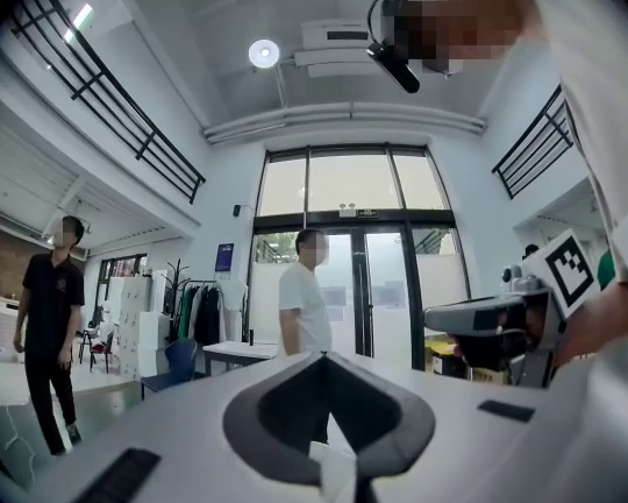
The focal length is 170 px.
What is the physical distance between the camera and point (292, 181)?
3.291 m

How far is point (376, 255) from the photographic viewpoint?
254.3 centimetres

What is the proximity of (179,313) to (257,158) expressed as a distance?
119.18 inches

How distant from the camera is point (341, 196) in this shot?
301.3 centimetres

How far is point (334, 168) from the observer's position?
3.273 m

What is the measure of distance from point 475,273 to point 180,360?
154.19 inches

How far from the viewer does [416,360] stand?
6.348 ft

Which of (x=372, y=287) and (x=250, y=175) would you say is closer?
(x=372, y=287)

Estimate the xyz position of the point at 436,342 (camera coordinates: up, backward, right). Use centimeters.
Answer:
(-133.0, -202.9, 180.7)

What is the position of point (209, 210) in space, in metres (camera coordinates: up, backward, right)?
(0.768, -2.934, -1.882)

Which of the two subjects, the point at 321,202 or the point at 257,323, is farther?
the point at 321,202

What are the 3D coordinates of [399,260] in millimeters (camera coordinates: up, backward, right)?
(-119, -2470, 1291)

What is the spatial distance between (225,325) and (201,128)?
3994mm

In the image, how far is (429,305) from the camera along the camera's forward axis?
2206 mm

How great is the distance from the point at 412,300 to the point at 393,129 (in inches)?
129.92

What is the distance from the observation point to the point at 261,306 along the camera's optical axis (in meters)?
2.571

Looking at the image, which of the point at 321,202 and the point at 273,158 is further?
the point at 273,158

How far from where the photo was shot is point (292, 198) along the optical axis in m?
3.139

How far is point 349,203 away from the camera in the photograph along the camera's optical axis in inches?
109.42

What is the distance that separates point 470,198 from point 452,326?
3.546 meters

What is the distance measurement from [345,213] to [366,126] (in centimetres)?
203.0
